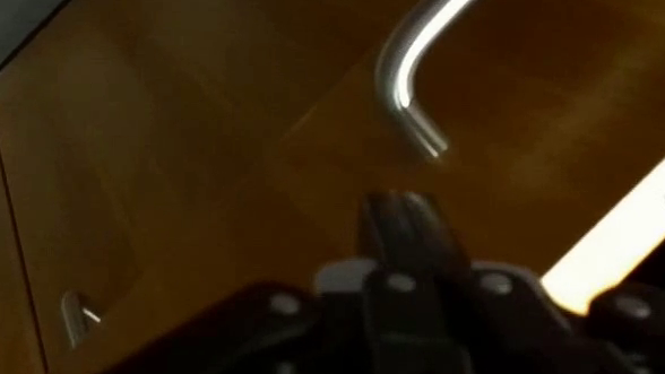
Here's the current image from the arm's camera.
Which has more distance from the camera: pixel [247, 63] or pixel [284, 303]? pixel [247, 63]
How far is pixel [476, 136] located from pixel [284, 303]? A rough figure will do. 110 mm
What distance separates pixel [476, 136] from the camera? A rough figure will do. 215 mm
How far is pixel [443, 140] located from pixel [247, 63]? A rough figure will do. 336 mm
